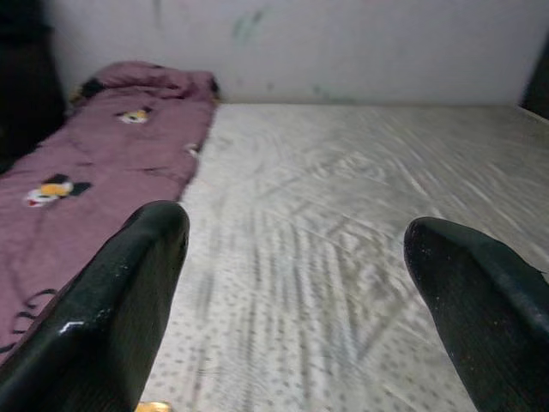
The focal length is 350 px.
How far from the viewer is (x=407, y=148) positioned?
1051 mm

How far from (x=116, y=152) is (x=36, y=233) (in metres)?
0.341

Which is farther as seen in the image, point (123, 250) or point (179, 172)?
point (179, 172)

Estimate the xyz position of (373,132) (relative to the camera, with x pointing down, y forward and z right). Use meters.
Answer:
(-0.242, 1.162, 0.329)

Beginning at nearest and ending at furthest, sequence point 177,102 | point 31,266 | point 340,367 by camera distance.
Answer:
point 340,367 < point 31,266 < point 177,102

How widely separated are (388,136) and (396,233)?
1.729 ft

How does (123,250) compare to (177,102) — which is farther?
(177,102)

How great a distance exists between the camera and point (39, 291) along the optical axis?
51.5 centimetres

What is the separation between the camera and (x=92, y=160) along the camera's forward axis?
88.7 centimetres

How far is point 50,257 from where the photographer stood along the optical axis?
58.1cm

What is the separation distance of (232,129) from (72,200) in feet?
1.825

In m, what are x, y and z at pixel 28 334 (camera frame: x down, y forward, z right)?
(0.021, 0.057, -0.041)

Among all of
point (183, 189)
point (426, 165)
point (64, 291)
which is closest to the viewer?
point (64, 291)

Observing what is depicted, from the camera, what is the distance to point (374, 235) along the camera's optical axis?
68.8 centimetres

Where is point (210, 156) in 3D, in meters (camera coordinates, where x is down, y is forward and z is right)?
(-0.134, 0.968, -0.181)

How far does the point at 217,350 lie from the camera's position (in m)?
0.472

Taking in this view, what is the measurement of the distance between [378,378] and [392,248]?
10.67 inches

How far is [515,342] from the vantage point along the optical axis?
2.37 inches

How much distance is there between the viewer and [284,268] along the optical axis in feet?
1.985

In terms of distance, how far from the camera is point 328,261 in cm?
62.2

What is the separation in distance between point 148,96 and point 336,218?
2.926ft

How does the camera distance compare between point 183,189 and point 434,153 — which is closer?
point 183,189

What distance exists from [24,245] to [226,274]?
366mm
